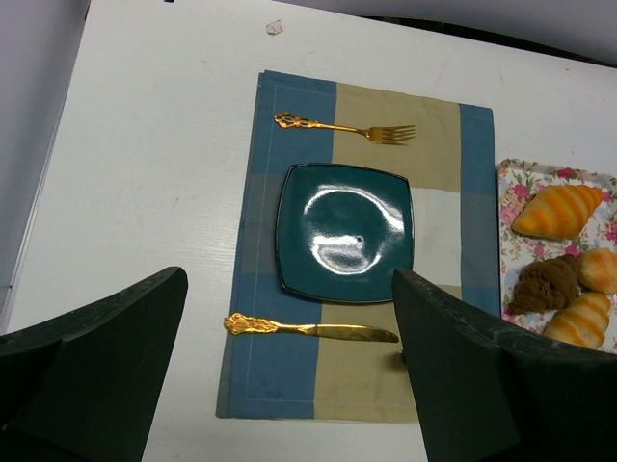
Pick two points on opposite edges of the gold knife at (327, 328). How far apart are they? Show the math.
Physical size: about 21.4 cm
Edges: (224, 323), (389, 331)
Size in the image = sqrt((389 - 224)^2 + (331 - 323)^2) = 165 px
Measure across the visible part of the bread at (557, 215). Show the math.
Physical size: about 7.7 cm
Edges: (557, 186), (557, 239)
Size in the image = 239 - 186 = 53 px
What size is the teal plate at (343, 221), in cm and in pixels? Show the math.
Physical size: about 18.4 cm
Edges: (276, 233), (413, 233)
Size in the image = 413 - 276 = 137 px
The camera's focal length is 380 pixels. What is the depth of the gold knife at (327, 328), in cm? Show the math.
Depth = focal length * physical size / size in the image = 380 * 21.4 / 165 = 49.3 cm
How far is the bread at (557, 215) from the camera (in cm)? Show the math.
Depth = focal length * physical size / size in the image = 380 * 7.7 / 53 = 55.2 cm
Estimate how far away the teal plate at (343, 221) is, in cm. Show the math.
Depth = focal length * physical size / size in the image = 380 * 18.4 / 137 = 51.0 cm
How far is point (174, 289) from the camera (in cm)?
13.9
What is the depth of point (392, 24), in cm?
60.7
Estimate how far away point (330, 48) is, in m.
0.579
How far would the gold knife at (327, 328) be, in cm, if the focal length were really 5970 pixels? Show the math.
Depth = focal length * physical size / size in the image = 5970 * 21.4 / 165 = 774.3 cm
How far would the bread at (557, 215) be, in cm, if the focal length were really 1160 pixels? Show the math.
Depth = focal length * physical size / size in the image = 1160 * 7.7 / 53 = 168.5 cm
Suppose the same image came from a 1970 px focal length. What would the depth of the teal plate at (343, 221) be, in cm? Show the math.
Depth = focal length * physical size / size in the image = 1970 * 18.4 / 137 = 264.6 cm
